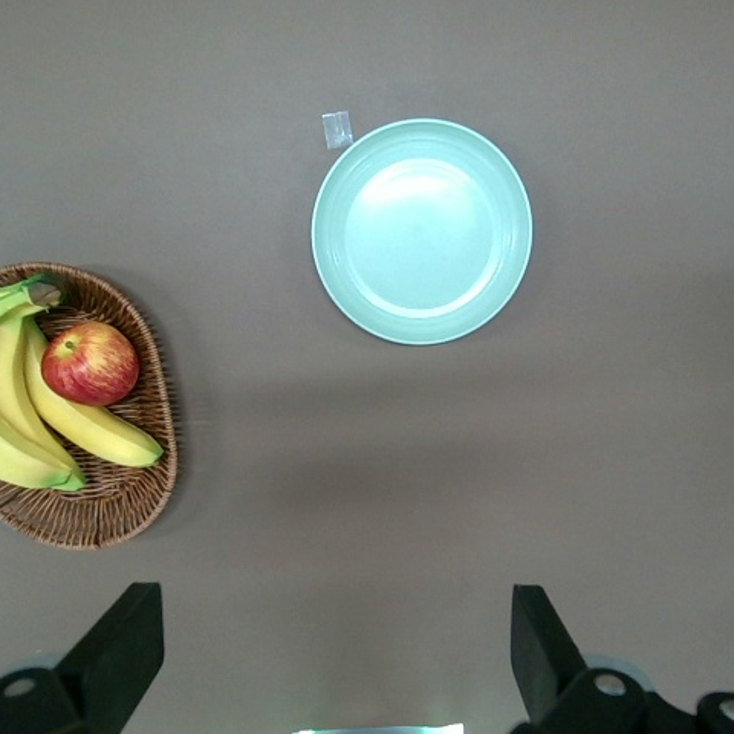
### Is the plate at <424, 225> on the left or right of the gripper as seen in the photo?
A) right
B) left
A)

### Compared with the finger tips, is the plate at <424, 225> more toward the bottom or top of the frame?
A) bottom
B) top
B)

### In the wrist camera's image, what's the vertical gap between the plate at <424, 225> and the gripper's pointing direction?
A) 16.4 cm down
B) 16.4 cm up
B)

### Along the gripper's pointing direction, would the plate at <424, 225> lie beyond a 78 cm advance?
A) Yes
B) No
B)

